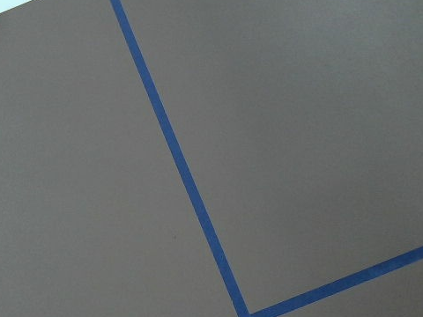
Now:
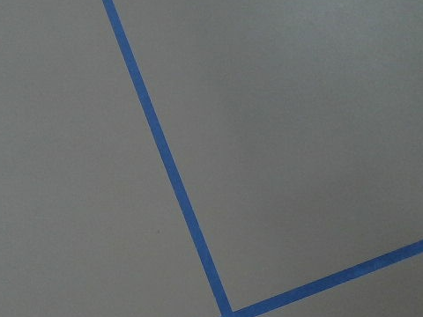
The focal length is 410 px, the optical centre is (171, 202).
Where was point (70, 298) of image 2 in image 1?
[92, 302]
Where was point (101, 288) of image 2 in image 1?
[122, 293]
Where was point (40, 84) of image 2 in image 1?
[60, 99]
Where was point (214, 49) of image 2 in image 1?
[225, 59]
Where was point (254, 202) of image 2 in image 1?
[268, 207]
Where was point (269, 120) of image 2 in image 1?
[280, 126]
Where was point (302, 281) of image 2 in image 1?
[318, 282]
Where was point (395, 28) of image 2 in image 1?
[404, 31]
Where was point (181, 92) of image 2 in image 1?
[194, 101]
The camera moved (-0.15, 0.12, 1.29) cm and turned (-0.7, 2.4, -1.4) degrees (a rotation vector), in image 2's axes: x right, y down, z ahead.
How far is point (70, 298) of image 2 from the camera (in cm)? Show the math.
Same point in image 1: (92, 302)
Lens distortion: small
With the camera's turn undone = (92, 302) rotated by (0.7, -2.4, 1.4) degrees = (72, 295)
Shift in y = 295 - 298 = -3 px, too small to triangulate
Estimated depth ≈ 36.8 cm
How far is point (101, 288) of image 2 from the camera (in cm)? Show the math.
Same point in image 1: (122, 293)
Lens distortion: small
With the camera's turn undone = (122, 293) rotated by (0.7, -2.4, 1.4) degrees = (102, 287)
Shift in x = 102 - 101 = 1 px, too small to triangulate
Estimated depth ≈ 36.8 cm
